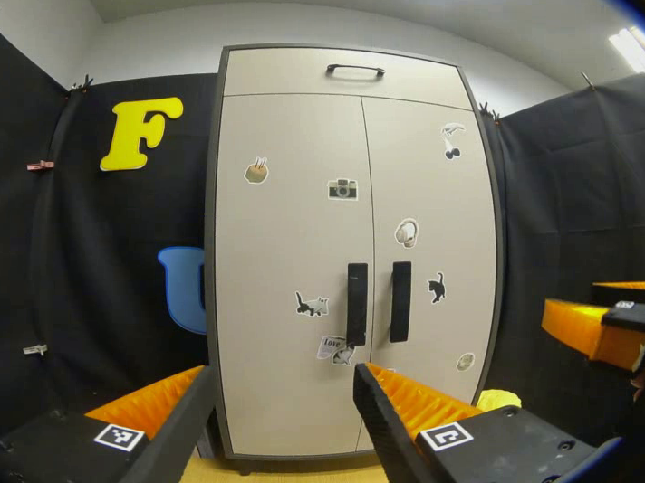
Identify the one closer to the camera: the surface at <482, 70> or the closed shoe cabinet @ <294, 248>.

closed shoe cabinet @ <294, 248>

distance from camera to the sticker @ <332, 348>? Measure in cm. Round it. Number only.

46

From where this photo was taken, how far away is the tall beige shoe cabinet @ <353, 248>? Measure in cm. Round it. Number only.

47

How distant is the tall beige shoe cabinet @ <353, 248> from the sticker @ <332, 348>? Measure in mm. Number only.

196

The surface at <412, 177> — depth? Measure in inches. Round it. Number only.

19

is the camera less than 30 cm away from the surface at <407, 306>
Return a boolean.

false

